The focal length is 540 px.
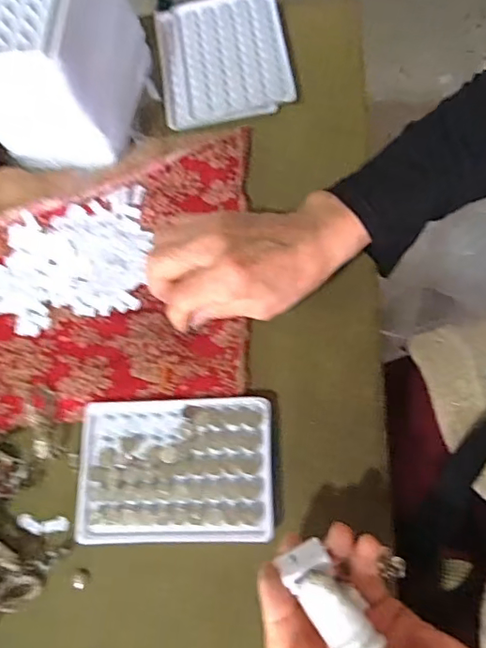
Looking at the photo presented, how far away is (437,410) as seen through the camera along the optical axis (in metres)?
0.433

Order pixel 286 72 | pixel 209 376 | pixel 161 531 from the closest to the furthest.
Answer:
pixel 161 531 < pixel 209 376 < pixel 286 72

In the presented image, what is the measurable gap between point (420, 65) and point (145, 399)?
132.4 centimetres

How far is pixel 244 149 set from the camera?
1.506 ft

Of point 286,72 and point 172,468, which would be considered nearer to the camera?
point 172,468

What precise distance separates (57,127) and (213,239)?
6.86 inches

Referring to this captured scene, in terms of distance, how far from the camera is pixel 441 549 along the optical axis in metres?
0.465

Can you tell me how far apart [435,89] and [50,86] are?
4.017 ft

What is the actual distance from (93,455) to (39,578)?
3.49 inches

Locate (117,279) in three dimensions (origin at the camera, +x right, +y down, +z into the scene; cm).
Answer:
(-9.8, -3.4, 42.7)

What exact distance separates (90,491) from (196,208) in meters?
0.231

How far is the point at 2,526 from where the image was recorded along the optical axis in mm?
380

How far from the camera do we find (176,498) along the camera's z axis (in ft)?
1.153

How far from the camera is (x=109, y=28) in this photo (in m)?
0.444

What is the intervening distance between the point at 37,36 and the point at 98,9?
0.295ft

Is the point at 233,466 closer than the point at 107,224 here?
Yes

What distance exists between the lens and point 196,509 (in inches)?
13.70

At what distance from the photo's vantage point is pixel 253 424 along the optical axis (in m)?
0.367

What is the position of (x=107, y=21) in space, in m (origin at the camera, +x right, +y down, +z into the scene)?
(-0.105, -0.235, 0.440)

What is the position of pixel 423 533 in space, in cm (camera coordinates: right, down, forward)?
(16.2, 18.9, 46.7)

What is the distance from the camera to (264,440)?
36.3cm

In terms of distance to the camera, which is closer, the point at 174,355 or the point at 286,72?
the point at 174,355

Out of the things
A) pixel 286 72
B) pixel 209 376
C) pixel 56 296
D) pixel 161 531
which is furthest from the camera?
pixel 286 72
